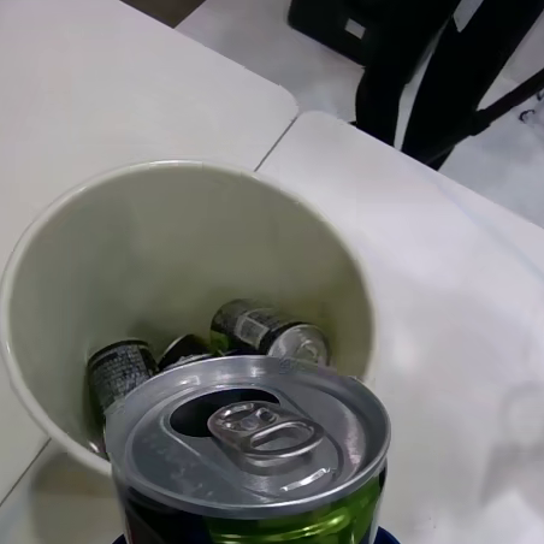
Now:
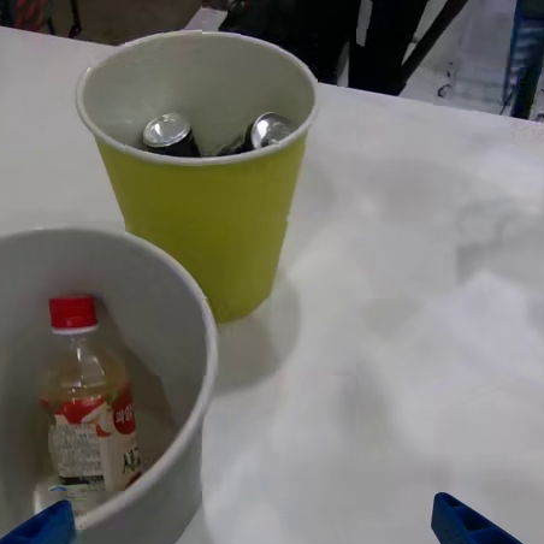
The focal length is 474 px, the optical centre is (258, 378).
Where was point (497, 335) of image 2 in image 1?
out of view
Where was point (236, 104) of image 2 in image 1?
[266, 262]
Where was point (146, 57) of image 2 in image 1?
[147, 188]
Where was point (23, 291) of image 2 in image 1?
out of view
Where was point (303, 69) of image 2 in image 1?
[369, 291]
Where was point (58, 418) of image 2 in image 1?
out of view
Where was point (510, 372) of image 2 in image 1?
out of view
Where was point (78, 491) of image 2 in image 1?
out of view
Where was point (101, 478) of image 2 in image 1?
out of view
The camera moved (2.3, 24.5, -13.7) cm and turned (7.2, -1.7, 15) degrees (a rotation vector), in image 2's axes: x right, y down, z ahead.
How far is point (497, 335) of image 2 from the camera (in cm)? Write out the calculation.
In image 1: out of view, so can't triangulate
Estimated depth ≈ 56.1 cm
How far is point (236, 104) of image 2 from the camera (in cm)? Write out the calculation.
In image 1: (266, 262)
Lens distortion: small
Without the rotation = (266, 262) rotated by (-7.2, 1.7, -15) degrees = (258, 323)
Shift in y = 323 - 104 = 219 px
Pixels from centre = 323 - 378 = -55 px
Depth = (focal length * move down - pixels from centre * move ahead) / shift = (474 * 24.5 - (-55) * (-13.7)) / 219 = (11613 - 753.5) / 219 = 10859.5 / 219 = 49.6 cm
